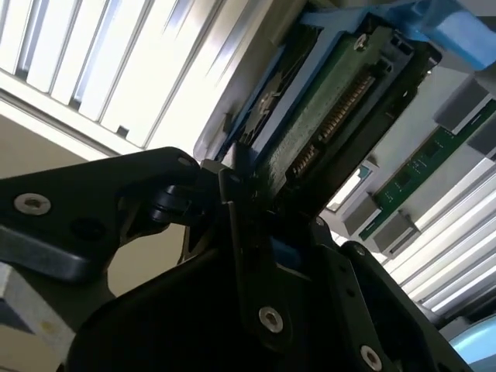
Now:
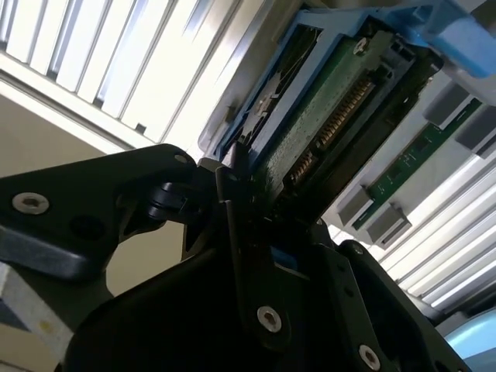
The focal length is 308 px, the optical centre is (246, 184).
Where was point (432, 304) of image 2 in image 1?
[433, 309]
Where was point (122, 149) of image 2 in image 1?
[103, 154]
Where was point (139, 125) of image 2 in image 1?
[120, 127]
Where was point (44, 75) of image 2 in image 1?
[13, 74]
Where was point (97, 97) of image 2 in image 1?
[73, 98]
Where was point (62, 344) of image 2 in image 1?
on the gripper
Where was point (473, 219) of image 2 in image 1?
[476, 223]
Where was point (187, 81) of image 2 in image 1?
[172, 81]
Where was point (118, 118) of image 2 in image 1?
[98, 121]
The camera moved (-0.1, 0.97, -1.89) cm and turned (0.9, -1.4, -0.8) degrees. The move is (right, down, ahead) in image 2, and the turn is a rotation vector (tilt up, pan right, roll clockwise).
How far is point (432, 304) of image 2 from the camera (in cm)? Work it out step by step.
Match in image 1: (433, 309)
Lens distortion: small
Corrected for the turn = (433, 309) rotated by (-0.9, 1.4, 0.8) degrees = (443, 319)
Shift in y = 319 - 304 = 15 px
Pixels from centre = 319 - 184 = 135 px
Depth = (focal length · move down - pixels from centre · move ahead) / shift = (308 · 0.97 - 135 · (-1.89)) / 15 = (298.76 - (-255.15)) / 15 = 553.91 / 15 = 36.9 cm
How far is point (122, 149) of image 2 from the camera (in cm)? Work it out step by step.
Match in image 1: (103, 154)
Lens distortion: small
Corrected for the turn = (103, 154) rotated by (-0.9, 1.4, 0.8) degrees = (113, 157)
Shift in x = 113 - 122 = -9 px, too small to triangulate
Estimated depth ≈ 29.1 cm
